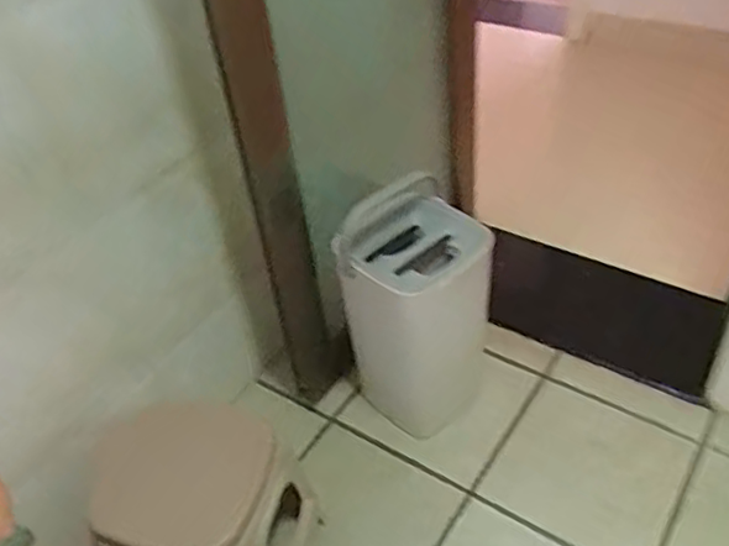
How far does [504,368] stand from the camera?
55.76 inches

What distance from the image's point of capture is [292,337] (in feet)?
4.414

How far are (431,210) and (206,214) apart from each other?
0.384 meters

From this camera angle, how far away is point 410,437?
1.329 meters

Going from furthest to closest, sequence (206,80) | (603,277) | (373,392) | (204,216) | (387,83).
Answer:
(387,83)
(603,277)
(373,392)
(204,216)
(206,80)

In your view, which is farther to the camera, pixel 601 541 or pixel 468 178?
pixel 468 178

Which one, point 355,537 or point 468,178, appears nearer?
point 355,537

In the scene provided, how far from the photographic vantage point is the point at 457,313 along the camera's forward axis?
1.213 meters

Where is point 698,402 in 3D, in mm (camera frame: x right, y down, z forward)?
(609, 235, 1310)

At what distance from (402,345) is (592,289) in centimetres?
56.9

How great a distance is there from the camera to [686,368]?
1528 millimetres

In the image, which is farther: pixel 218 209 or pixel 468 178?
pixel 468 178

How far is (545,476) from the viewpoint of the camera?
125.2cm

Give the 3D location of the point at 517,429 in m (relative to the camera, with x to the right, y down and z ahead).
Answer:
(0.283, 0.290, 1.331)

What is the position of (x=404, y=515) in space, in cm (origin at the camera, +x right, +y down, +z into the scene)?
(7.0, 42.4, 125.4)

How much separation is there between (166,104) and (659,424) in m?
1.000

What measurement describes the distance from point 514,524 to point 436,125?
0.991 m

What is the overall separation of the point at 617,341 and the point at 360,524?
28.76 inches

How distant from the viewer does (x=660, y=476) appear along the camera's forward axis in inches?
48.29

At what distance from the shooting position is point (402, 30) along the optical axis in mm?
1755

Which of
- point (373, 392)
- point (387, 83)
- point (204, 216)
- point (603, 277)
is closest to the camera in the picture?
point (204, 216)

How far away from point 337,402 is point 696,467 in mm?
644

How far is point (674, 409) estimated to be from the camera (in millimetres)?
1304
